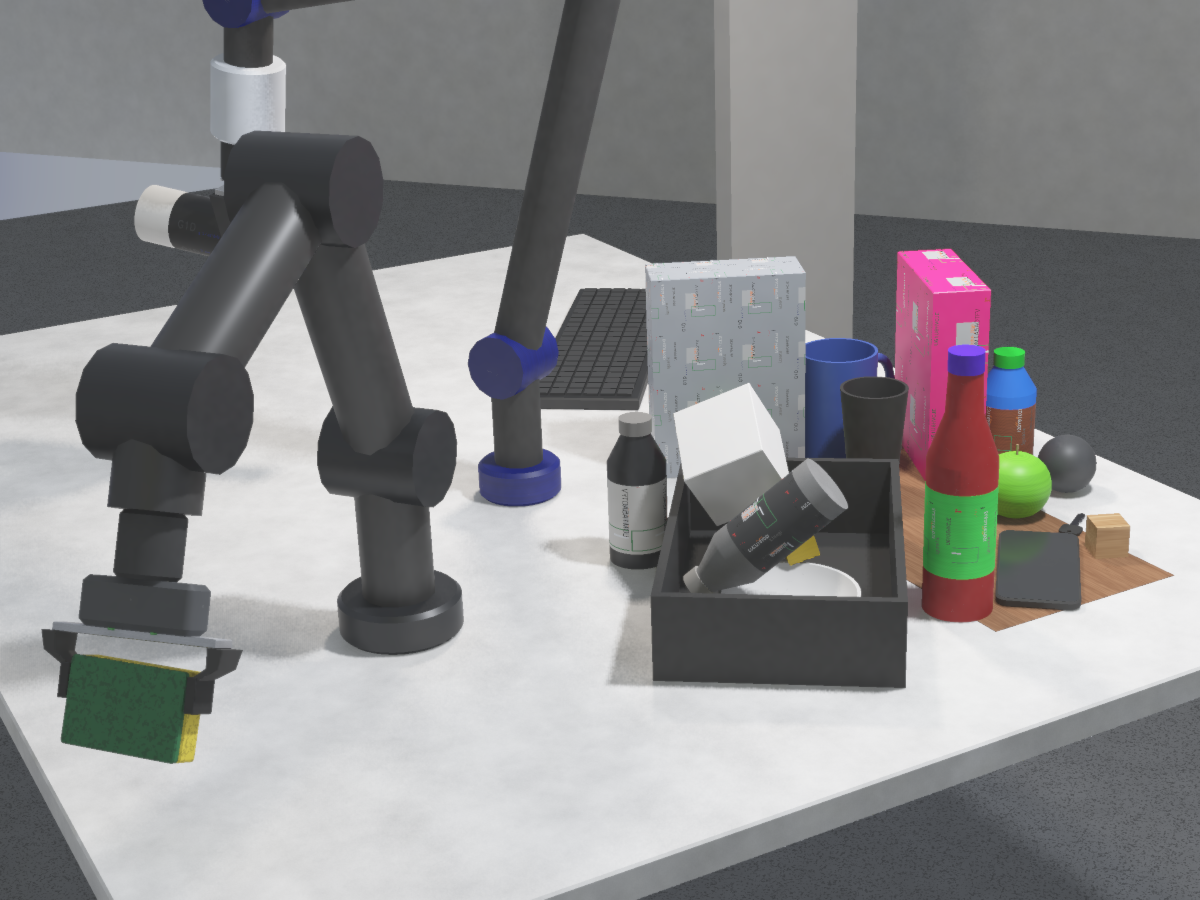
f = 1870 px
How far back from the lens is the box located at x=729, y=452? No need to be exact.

around 1.6 m

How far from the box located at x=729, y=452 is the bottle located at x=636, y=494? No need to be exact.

around 0.1 m

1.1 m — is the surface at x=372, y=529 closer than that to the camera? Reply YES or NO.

NO

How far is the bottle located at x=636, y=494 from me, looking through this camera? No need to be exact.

around 1.7 m

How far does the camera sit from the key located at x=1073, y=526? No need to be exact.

around 1.7 m

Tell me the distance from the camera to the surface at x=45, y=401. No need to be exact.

around 2.2 m

